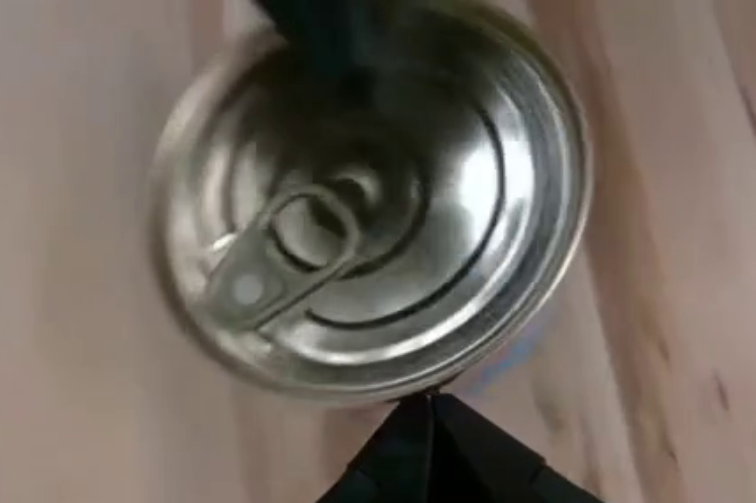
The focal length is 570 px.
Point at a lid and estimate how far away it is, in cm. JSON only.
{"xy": [382, 214], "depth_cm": 11.6}
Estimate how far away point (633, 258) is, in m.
0.137
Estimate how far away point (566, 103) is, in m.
0.111
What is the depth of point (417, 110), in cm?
11.5
